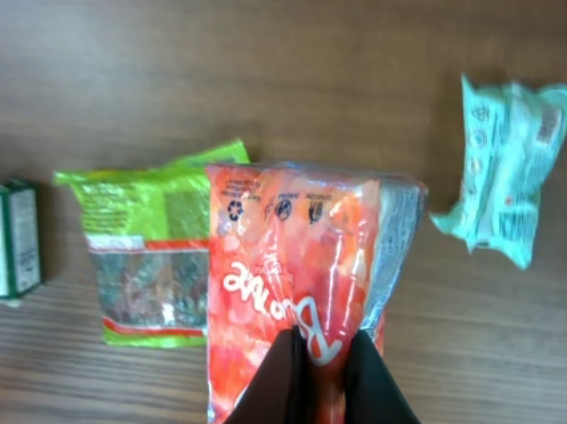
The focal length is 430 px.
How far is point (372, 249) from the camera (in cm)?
8.9
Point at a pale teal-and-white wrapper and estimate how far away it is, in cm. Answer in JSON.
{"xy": [518, 118], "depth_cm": 28.8}
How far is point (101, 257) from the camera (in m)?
0.34
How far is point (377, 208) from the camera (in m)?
0.09
